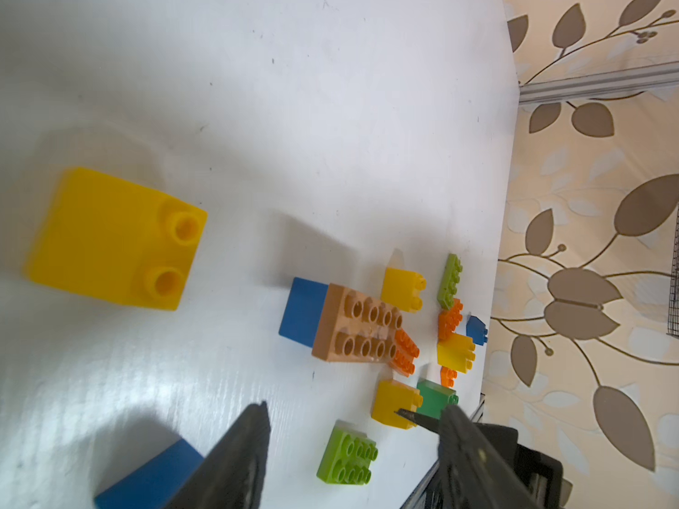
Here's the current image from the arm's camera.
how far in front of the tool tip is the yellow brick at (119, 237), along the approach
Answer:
0.6 inches.
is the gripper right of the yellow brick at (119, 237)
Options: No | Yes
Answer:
Yes
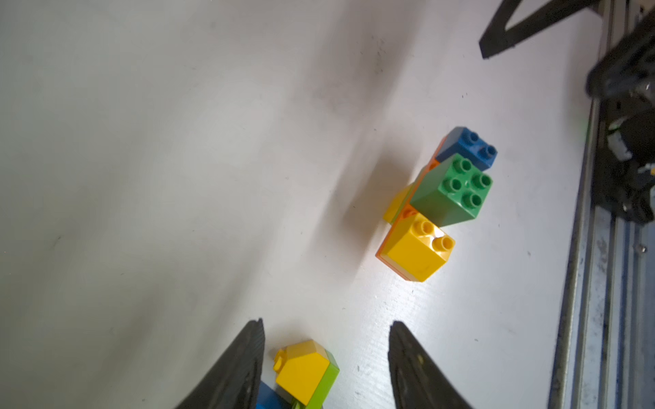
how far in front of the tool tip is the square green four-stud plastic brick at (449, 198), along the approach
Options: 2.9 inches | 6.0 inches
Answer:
2.9 inches
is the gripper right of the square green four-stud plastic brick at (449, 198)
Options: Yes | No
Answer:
No
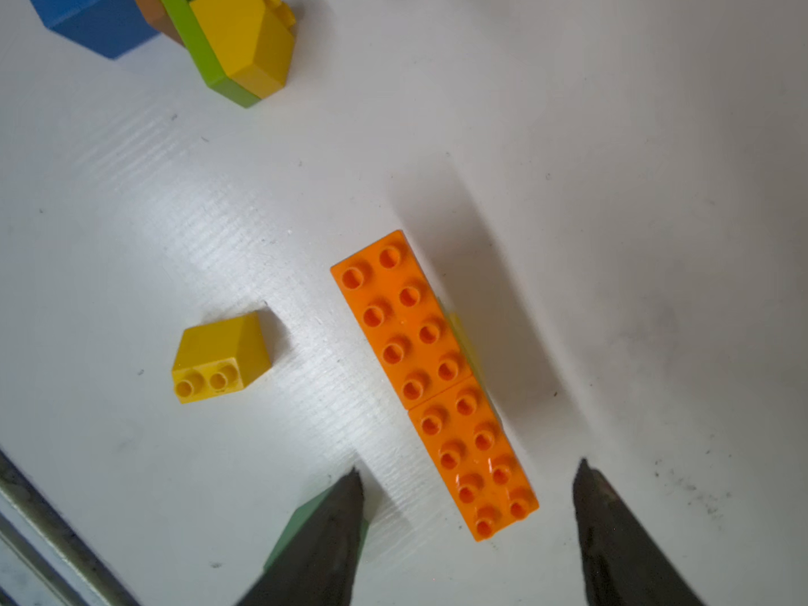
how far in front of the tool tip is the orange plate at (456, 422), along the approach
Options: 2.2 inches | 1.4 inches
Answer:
2.2 inches
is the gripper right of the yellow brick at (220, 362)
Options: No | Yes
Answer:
Yes
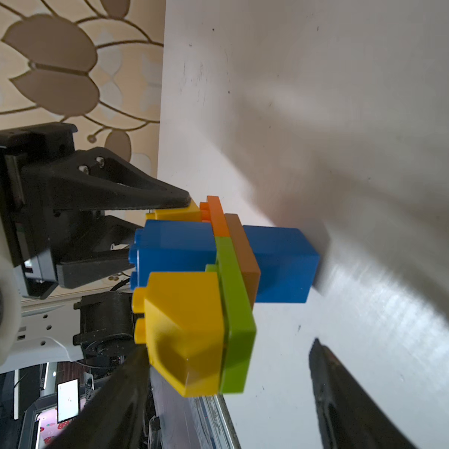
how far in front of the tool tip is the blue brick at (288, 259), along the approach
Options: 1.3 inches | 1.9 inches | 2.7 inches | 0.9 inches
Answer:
1.9 inches
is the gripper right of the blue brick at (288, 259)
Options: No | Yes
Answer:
No
